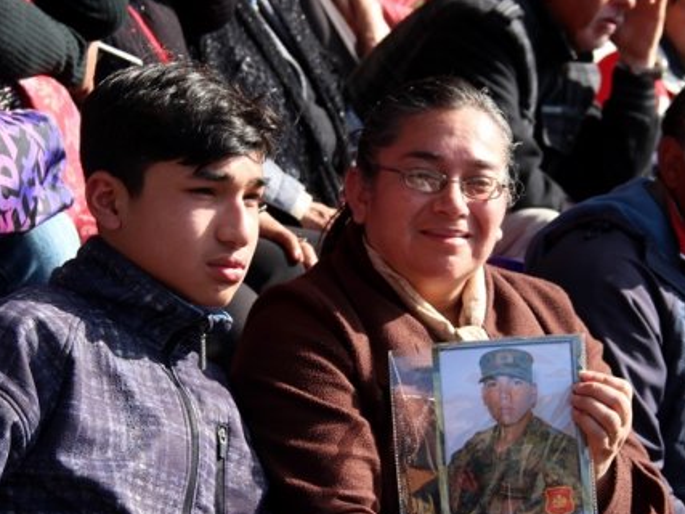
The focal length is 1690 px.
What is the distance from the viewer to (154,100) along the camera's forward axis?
3049 mm

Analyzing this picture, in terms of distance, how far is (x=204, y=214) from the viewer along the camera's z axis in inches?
120

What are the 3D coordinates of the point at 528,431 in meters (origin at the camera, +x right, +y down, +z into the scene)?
(0.32, 0.30, 2.94)

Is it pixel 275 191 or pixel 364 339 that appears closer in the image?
pixel 364 339

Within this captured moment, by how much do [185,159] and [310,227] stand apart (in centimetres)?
172

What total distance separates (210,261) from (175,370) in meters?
0.21

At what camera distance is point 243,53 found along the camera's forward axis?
5.15m

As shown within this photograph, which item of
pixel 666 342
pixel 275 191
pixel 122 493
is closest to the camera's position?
pixel 122 493

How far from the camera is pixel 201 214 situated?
3.04m

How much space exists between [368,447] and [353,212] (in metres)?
0.57

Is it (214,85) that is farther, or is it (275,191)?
(275,191)

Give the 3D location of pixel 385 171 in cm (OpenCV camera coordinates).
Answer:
(9, -17, 339)

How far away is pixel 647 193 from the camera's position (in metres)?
4.17

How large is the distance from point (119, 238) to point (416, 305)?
60 cm

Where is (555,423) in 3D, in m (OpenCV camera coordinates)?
(0.37, 0.29, 2.95)

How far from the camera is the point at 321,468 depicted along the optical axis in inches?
119

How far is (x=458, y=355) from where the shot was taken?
9.48 ft

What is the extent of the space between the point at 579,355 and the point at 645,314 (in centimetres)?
93

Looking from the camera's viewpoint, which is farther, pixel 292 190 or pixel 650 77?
pixel 650 77

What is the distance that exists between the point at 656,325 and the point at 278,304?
1.03 metres

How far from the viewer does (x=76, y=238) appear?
3760 millimetres

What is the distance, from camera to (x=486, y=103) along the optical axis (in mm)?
3434

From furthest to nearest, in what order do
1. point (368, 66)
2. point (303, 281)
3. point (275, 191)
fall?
1. point (368, 66)
2. point (275, 191)
3. point (303, 281)
